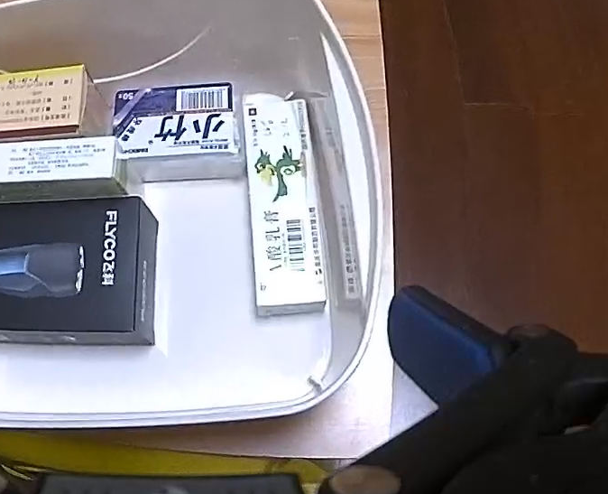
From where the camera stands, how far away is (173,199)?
428mm

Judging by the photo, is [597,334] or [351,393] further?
[597,334]

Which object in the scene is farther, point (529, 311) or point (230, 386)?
point (529, 311)

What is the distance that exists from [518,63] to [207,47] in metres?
0.440

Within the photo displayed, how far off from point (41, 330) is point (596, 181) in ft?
1.806

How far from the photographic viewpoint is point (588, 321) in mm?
601

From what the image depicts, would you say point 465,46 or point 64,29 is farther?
point 465,46

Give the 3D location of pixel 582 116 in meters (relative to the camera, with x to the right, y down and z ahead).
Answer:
(0.308, -0.127, 0.685)

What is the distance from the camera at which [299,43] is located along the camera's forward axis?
0.387 meters

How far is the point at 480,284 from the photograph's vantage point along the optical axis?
2.023 feet

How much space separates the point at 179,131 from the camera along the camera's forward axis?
0.410m

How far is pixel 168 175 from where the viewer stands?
1.384 feet

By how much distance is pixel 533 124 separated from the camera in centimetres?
68.2

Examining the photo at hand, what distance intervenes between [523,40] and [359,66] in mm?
367

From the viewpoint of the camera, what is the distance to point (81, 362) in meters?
0.394

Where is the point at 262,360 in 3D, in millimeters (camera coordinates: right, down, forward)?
(-23, 67, 394)

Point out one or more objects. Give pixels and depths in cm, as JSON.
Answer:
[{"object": "yellow box", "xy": [4, 106], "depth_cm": 35.8}, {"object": "white plastic bin", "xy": [355, 128], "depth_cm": 32.3}, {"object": "black FLYCO box", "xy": [49, 264], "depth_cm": 36.8}, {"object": "white medicine box", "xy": [283, 219], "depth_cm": 40.0}]

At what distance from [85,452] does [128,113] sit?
0.218 meters
